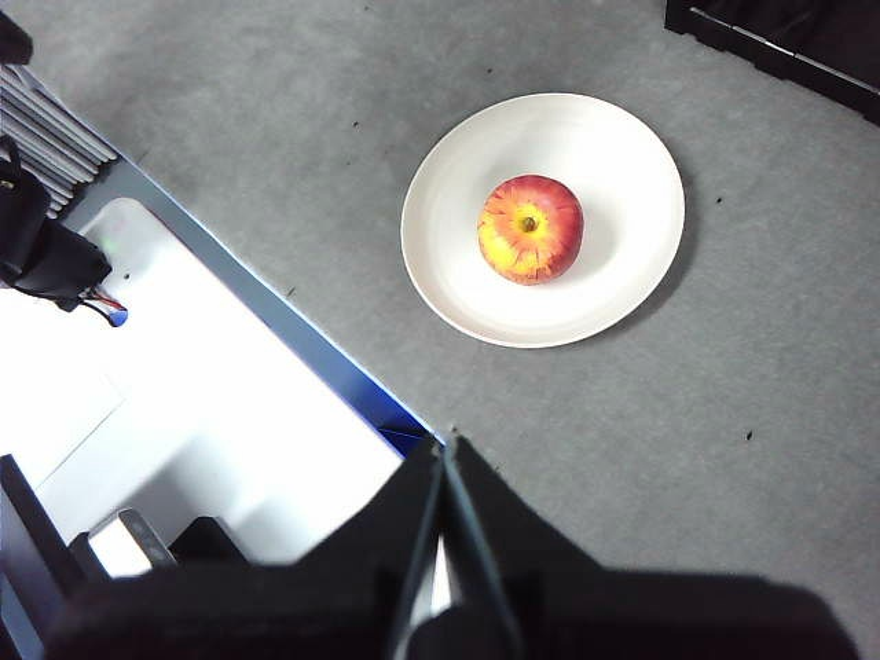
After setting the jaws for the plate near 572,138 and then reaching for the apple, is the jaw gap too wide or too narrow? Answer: too wide
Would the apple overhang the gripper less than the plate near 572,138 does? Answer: yes
